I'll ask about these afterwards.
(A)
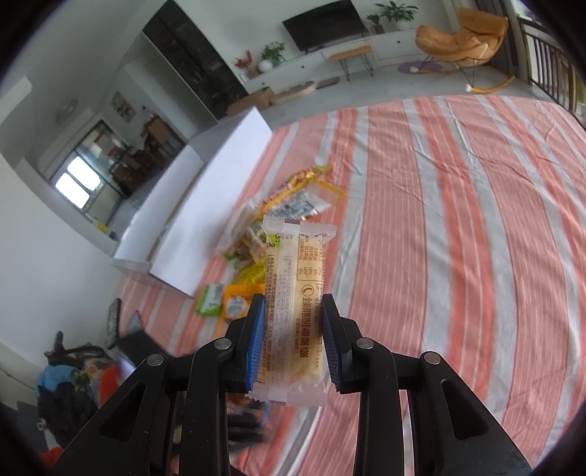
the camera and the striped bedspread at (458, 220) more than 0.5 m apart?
no
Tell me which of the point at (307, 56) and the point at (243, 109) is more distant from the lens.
the point at (243, 109)
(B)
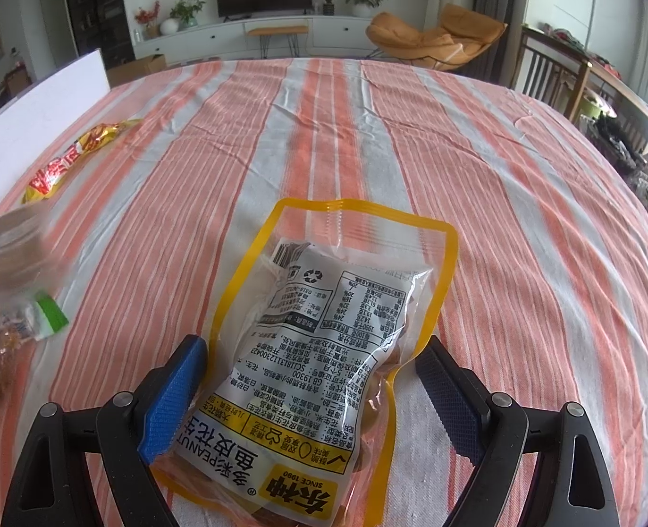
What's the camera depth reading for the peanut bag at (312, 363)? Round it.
approximately 0.09 m
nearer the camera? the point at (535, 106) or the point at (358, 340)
the point at (358, 340)
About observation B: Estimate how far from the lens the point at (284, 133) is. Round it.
approximately 0.23 m
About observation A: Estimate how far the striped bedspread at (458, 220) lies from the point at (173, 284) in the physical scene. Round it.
approximately 0.45 m
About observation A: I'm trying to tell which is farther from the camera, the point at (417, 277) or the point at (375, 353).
the point at (417, 277)
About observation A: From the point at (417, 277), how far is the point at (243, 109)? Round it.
approximately 3.13 m
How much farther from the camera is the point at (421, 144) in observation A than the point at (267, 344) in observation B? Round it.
0.23 m
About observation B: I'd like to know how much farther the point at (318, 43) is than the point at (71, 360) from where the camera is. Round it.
approximately 1.92 m
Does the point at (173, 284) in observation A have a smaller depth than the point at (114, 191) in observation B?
no
